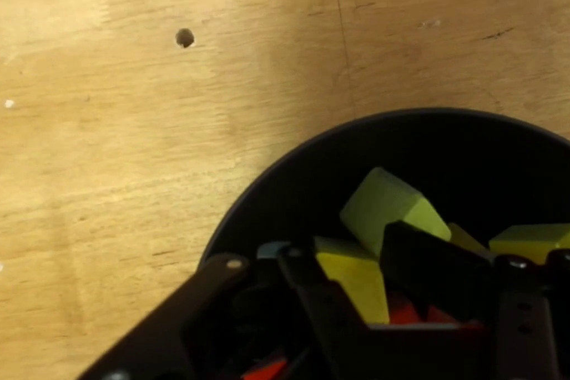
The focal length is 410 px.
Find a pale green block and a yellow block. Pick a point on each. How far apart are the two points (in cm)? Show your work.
Pale green block: pixel (387, 202), depth ≈ 15.4 cm
Yellow block: pixel (528, 241), depth ≈ 15.3 cm
Offset across the image ≈ 5.4 cm
Depth offset = 15.4 − 15.3 = 0.1 cm
Straight-line distance = √(offset across the image² + depth offset²) = √(5.4² + 0.1²) = 5.4 cm
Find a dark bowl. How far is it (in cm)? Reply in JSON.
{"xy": [503, 175], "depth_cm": 15.7}
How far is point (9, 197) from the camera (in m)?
0.222
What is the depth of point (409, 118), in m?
0.135
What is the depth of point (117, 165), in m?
0.215
